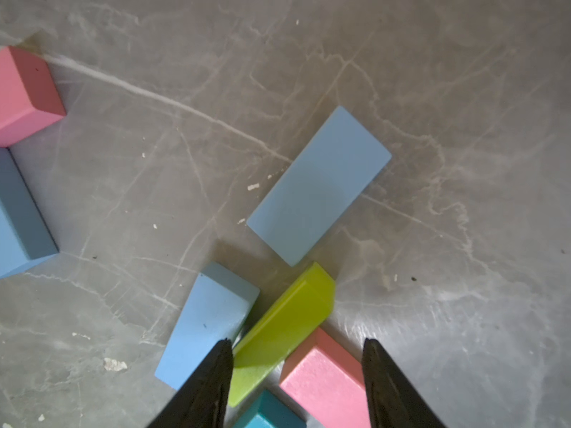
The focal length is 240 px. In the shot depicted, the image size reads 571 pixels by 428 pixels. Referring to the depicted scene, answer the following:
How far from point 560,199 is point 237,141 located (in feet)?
0.477

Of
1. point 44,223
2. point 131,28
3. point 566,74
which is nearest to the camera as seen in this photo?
point 566,74

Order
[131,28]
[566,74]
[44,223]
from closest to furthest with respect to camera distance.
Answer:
[566,74], [131,28], [44,223]

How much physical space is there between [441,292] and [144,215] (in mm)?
154

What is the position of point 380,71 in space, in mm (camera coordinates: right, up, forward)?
(42, 58, 105)

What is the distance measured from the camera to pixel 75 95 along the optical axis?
0.423 feet

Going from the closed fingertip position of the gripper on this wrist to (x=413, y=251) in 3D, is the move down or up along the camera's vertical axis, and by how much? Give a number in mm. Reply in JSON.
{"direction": "up", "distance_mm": 35}

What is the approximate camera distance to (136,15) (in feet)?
0.390

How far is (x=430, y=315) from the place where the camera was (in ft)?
0.372

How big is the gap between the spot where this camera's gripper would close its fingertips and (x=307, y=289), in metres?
0.023

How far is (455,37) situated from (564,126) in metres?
0.057

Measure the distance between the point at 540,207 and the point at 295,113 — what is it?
0.375 feet

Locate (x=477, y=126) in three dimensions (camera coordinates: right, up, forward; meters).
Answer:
(0.082, 0.035, 0.101)

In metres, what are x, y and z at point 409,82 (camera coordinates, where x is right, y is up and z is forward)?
(0.054, 0.053, 0.103)

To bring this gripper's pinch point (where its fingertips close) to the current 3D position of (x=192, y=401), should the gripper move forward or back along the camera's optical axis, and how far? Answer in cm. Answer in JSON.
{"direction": "back", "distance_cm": 3.0}

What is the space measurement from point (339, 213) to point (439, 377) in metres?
0.094

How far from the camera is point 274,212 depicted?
105mm

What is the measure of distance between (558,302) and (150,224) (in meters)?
0.200

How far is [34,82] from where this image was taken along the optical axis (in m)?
0.120

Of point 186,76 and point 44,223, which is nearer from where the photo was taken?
point 186,76

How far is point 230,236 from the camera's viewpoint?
0.125 metres

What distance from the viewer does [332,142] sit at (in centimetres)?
9.7

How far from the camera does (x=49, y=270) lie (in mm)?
146

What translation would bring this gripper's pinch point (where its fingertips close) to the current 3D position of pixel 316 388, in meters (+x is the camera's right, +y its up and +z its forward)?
(0.011, -0.025, 0.017)

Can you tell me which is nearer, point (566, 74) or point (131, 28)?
point (566, 74)

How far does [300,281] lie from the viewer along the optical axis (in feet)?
0.335

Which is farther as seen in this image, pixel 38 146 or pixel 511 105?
pixel 38 146
